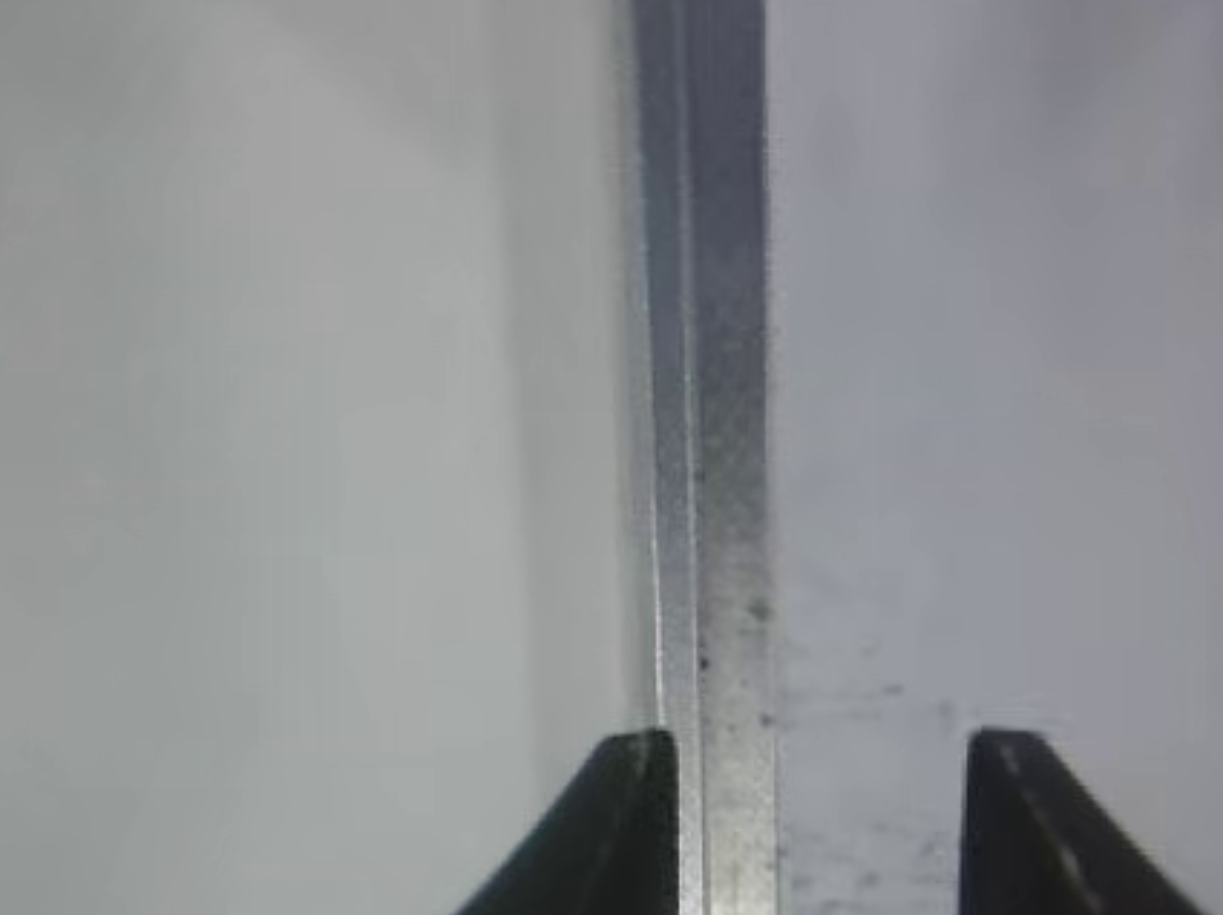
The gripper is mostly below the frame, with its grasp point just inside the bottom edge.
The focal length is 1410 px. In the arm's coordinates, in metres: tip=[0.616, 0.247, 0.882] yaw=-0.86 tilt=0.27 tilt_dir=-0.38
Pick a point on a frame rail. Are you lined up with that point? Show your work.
Frame rail: pixel (703, 395)
Spot straight below the gripper: (682, 582)
Error right in the picture ≈ 0.004 m
Error up in the picture ≈ 0.026 m
Picture right, in the arm's axes = (cos(yaw), sin(yaw)) = (cos(-0.86), sin(-0.86)) = (0.652, -0.758)
Picture up, in the arm's axes = (-sin(yaw), cos(yaw)) = (0.758, 0.652)
Move = error right × picture right + error up × picture up = 0.004 × (0.652, -0.758) + 0.026 × (0.758, 0.652) = (0.022, 0.014) m
Goal = tip + move = (0.616, 0.247) + (0.022, 0.014) = (0.638, 0.261) m
Distance to move = √(0.022² + 0.014²) = 0.026 m
Lined up (within 0.02 m)? 0.026 ≥ 0.02, so no
